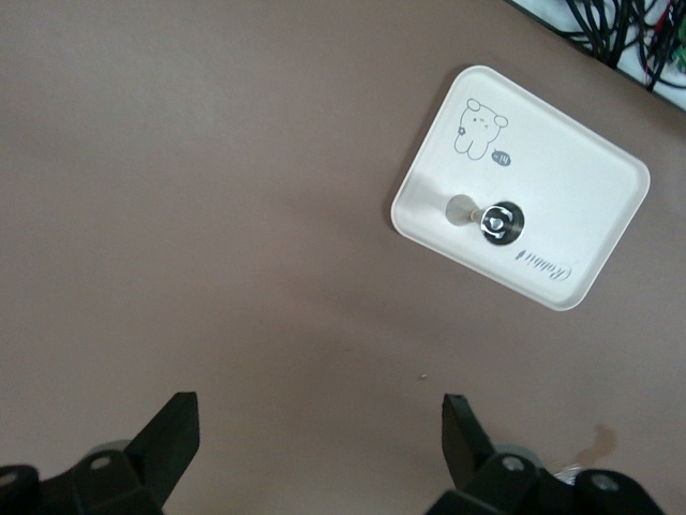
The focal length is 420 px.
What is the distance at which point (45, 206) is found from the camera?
46.9cm

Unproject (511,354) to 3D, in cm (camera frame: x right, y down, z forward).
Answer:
(23.9, 13.4, 59.9)

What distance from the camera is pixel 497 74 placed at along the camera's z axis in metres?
0.489

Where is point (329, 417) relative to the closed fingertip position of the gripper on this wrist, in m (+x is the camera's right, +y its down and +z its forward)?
(-0.013, 0.157, 0.420)

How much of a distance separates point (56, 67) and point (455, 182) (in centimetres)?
46.7

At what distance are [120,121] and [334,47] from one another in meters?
0.254

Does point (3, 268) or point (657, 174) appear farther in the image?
point (657, 174)

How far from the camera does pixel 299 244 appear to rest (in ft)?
1.703

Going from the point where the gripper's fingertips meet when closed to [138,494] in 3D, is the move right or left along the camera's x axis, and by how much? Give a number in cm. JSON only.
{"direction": "left", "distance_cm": 3.4}

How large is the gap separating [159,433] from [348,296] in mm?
428

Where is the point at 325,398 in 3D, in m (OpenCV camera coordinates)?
(-0.029, 0.189, 0.576)

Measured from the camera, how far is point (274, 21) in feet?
1.494

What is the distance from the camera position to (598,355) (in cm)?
62.0

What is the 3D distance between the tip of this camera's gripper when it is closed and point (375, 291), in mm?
387

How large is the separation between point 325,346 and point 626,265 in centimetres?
44.2

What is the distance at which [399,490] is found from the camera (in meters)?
0.631

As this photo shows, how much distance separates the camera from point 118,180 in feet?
1.553

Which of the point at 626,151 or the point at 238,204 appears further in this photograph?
the point at 626,151

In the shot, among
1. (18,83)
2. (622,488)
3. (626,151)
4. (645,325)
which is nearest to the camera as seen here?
(622,488)

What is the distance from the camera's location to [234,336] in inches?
21.13

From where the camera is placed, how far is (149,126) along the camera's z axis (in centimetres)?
46.4

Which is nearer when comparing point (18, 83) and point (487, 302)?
point (18, 83)

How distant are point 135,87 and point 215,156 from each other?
4.31 inches

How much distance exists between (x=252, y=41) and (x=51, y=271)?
0.355 m

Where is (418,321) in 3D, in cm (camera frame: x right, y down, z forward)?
(9.8, 8.1, 56.6)

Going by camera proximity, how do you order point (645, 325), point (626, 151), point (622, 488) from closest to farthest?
point (622, 488)
point (626, 151)
point (645, 325)

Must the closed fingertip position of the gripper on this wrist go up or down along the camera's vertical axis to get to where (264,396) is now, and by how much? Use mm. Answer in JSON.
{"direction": "down", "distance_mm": 120}
